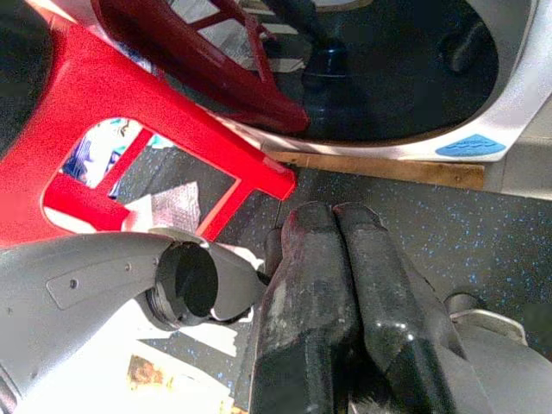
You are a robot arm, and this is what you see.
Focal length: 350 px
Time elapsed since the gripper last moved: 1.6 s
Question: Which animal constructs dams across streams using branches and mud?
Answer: The beaver constructs dams across streams using branches and mud.

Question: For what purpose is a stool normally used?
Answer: A stool is normally used for sitting on.

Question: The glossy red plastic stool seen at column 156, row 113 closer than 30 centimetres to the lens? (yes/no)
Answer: no

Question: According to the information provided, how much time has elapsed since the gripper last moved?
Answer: The time elapsed since the gripper last moved is 1.6 seconds.

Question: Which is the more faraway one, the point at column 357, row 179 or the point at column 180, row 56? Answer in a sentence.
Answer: As for the point at column 357, row 179 and the point at column 180, row 56, the farther away is the point at column 357, row 179.

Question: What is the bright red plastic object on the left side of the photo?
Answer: It is a plastic stool.

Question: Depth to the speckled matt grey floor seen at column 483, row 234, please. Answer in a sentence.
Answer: Seen from the camera, the speckled matt grey floor seen at column 483, row 234 lies at a depth of 57.4 centimetres.

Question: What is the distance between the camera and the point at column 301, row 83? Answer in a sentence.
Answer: The point at column 301, row 83 has a depth from the camera of 68.1 centimetres.

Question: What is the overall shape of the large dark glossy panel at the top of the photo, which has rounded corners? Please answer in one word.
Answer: Oval

